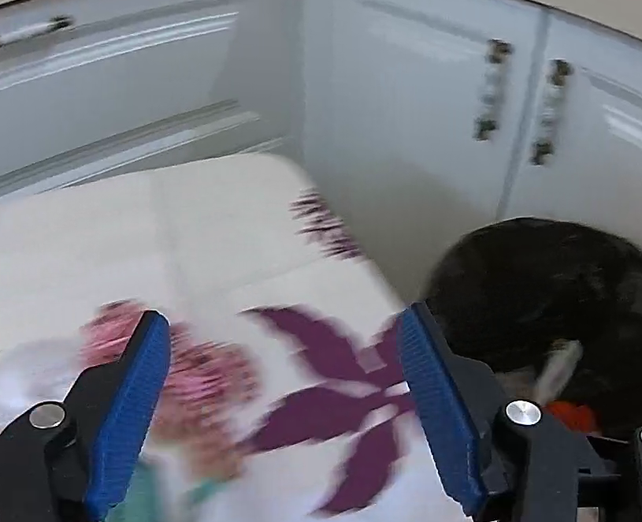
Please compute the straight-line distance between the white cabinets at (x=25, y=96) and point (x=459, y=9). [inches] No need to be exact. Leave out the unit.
21
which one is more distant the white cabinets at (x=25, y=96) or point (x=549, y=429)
white cabinets at (x=25, y=96)
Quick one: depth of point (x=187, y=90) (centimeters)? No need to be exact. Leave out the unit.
64
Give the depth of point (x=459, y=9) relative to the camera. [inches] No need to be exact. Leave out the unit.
19
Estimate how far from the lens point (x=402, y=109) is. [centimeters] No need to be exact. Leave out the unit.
62
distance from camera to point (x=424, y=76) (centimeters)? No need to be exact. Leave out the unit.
57
